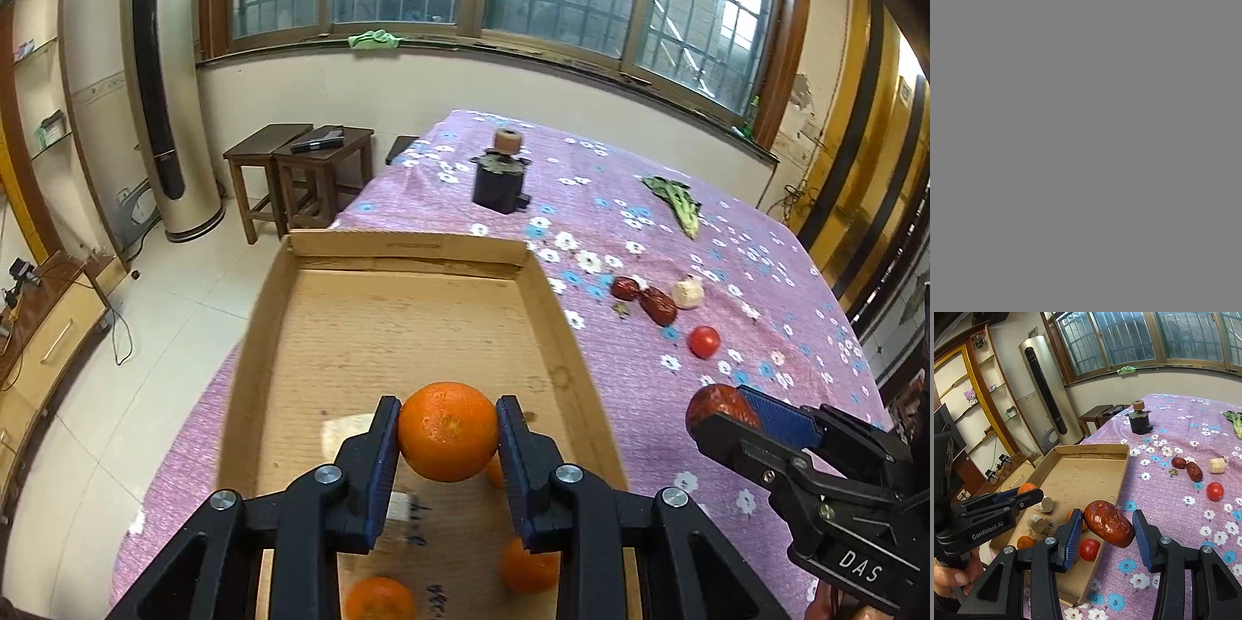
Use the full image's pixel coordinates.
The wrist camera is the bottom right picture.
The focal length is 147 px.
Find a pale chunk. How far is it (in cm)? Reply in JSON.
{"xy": [1217, 465], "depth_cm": 21.6}
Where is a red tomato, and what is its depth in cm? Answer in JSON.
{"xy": [1090, 549], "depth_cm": 17.6}
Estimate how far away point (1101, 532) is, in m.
0.104
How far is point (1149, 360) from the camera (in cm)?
106.0
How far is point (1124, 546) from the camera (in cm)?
10.6
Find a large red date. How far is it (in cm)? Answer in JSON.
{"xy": [1109, 523], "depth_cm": 10.5}
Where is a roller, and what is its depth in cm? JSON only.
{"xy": [1139, 421], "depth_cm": 37.1}
